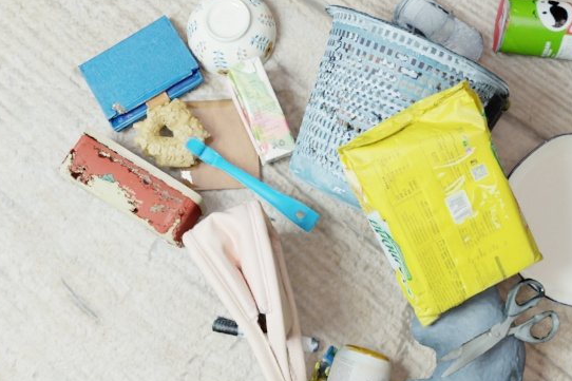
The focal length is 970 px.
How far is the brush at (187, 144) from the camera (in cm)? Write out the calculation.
Opposite edges: (159, 103), (309, 231)
True size across the view: about 23.6 cm
Size in the image = sqrt((309 - 159)^2 + (231 - 103)^2) = 197 px
Depth = focal length * true size / size in the image = 970 * 23.6 / 197 = 116.2 cm
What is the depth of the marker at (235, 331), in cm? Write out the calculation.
Opposite edges: (212, 323), (319, 347)
True size across the view: about 13.3 cm
Size in the image = sqrt((319 - 212)^2 + (347 - 323)^2) = 110 px
Depth = focal length * true size / size in the image = 970 * 13.3 / 110 = 117.3 cm
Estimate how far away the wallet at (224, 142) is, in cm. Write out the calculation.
Opposite edges: (220, 99), (220, 190)
True size across the view: about 11.3 cm
Size in the image = 190 - 99 = 91 px
Depth = focal length * true size / size in the image = 970 * 11.3 / 91 = 120.5 cm
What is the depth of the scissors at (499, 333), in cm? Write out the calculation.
Opposite edges: (442, 377), (539, 282)
True size across the view: about 14.9 cm
Size in the image = sqrt((539 - 442)^2 + (377 - 282)^2) = 136 px
Depth = focal length * true size / size in the image = 970 * 14.9 / 136 = 106.3 cm
